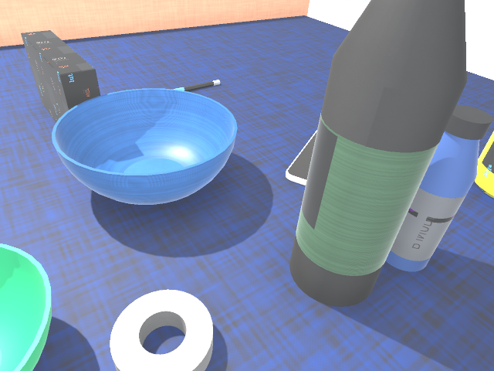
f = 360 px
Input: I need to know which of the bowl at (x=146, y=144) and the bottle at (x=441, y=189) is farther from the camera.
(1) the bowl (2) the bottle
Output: 1
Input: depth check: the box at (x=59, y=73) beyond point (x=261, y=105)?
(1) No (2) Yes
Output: 1
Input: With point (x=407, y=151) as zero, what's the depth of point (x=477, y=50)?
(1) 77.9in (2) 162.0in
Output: 1
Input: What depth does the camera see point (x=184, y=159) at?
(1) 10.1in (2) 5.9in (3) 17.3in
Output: 3
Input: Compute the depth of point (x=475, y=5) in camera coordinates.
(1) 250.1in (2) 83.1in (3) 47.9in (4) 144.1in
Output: 2
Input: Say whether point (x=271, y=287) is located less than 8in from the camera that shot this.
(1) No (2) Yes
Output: 1
